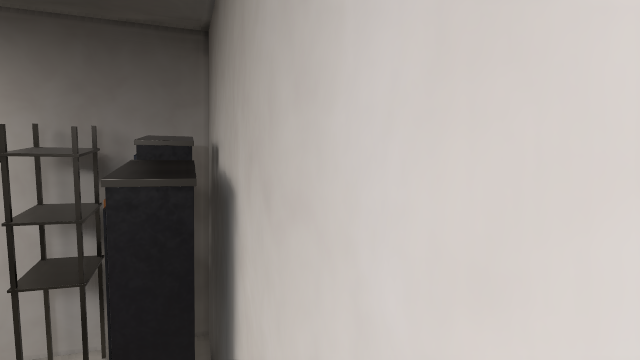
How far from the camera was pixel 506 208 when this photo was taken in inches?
8.03

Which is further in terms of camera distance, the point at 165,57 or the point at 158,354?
the point at 165,57

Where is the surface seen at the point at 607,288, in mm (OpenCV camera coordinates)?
(120, 45, 155)

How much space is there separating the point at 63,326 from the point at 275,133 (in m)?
3.516

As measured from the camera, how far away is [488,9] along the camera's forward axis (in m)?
0.215

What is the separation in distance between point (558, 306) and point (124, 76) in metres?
3.501

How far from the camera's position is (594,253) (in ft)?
0.524

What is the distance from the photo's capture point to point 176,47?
317.0cm

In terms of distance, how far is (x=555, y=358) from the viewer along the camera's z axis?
0.582ft

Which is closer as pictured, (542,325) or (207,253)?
(542,325)

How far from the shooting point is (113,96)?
3.069m

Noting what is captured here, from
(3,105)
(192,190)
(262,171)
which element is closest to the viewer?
(262,171)

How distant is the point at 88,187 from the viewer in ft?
10.190

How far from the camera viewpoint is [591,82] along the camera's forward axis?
0.160 meters

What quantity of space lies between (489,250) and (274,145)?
0.588 meters

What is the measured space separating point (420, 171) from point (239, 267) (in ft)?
3.754

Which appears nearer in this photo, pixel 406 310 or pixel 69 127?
pixel 406 310

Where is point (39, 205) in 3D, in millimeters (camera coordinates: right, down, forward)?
(-2179, 198, 2876)

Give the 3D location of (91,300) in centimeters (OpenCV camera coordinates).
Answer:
(-200.1, 105.5, 324.1)

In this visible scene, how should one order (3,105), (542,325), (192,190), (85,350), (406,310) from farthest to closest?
1. (3,105)
2. (85,350)
3. (192,190)
4. (406,310)
5. (542,325)

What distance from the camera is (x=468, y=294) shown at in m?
0.232

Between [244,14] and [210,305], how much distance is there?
9.091 feet

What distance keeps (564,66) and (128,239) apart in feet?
4.845
